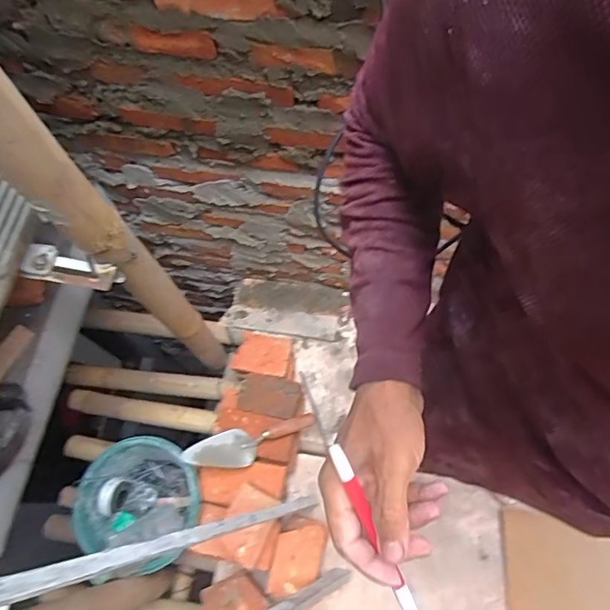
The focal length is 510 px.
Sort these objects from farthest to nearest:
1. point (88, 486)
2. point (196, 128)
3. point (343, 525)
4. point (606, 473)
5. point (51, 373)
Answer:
1. point (88, 486)
2. point (51, 373)
3. point (196, 128)
4. point (343, 525)
5. point (606, 473)

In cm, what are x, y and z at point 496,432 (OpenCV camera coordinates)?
(14.0, 9.3, 37.0)

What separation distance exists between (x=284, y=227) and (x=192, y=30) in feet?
1.636

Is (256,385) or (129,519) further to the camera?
(256,385)

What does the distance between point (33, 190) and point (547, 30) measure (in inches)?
20.27

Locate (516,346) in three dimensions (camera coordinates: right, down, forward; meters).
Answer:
(0.139, 0.027, 0.333)

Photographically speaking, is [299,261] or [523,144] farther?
[299,261]

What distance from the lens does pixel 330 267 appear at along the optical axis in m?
1.265

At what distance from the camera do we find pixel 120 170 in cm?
102.2

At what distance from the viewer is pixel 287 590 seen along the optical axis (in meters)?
1.075

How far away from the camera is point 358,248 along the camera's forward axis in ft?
1.282

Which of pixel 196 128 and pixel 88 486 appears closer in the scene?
pixel 196 128

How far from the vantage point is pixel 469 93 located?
223 millimetres

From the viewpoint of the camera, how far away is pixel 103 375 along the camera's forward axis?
138.4 cm

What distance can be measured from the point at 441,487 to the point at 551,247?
21.0 centimetres

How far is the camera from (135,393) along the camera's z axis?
138.0 cm

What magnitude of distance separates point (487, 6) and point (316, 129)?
2.134 feet

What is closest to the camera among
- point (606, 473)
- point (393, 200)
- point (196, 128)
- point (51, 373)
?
point (606, 473)

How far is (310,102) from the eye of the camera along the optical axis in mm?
773

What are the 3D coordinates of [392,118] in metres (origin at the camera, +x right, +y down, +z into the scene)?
(0.058, -0.123, 0.333)

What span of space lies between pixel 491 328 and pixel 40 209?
495mm

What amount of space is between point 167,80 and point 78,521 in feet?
3.103

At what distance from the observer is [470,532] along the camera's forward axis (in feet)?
3.840
